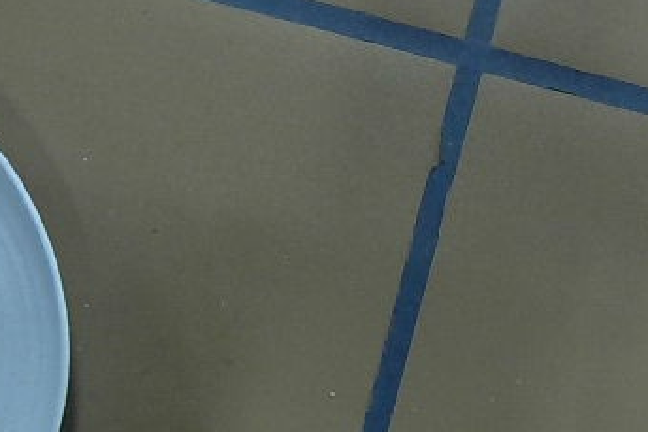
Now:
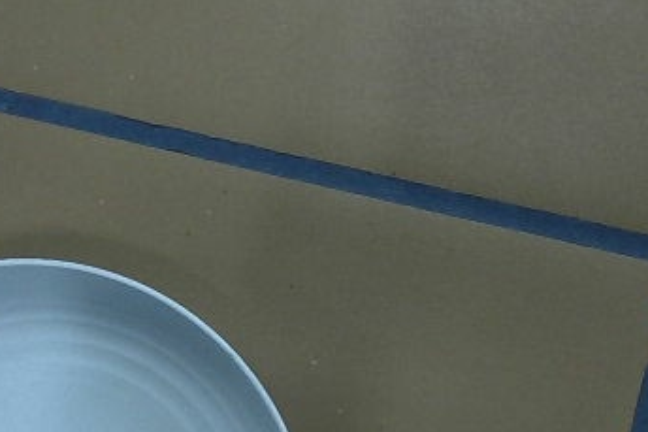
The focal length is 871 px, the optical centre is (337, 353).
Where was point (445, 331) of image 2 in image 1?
[224, 128]
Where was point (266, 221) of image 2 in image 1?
[34, 6]
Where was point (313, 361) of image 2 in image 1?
[84, 158]
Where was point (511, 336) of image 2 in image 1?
[293, 135]
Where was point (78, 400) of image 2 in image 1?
out of view
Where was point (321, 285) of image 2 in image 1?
[93, 77]
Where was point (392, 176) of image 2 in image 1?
out of view
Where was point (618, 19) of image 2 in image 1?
out of view
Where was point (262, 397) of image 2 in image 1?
[16, 181]
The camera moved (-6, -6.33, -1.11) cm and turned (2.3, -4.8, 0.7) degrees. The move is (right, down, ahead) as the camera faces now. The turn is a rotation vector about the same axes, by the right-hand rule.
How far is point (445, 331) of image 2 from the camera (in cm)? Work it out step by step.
Match in image 1: (224, 128)
Lens distortion: small
Without the rotation = (224, 128) rotated by (-2.3, 4.8, -0.7) degrees = (296, 167)
Shift in y = 167 - 331 = -164 px
Pixels from centre = 167 - 353 = -186 px
Depth = (focal length × move down - pixels from centre × move ahead) / shift = (871 × (-6.33) - (-186) × (-1.11)) / (-164) = (-5513.43 - 206.46) / (-164) = -5719.89 / (-164) = 34.9 cm
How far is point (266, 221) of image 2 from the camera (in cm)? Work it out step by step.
Match in image 1: (34, 6)
Lens distortion: small
Without the rotation = (34, 6) rotated by (-2.3, 4.8, -0.7) degrees = (114, 57)
Shift in y = 57 - 221 = -164 px
Pixels from centre = 57 - 353 = -296 px
Depth = (focal length × move down - pixels from centre × move ahead) / shift = (871 × (-6.33) - (-296) × (-1.11)) / (-164) = (-5513.43 - 328.56) / (-164) = -5841.99 / (-164) = 35.6 cm
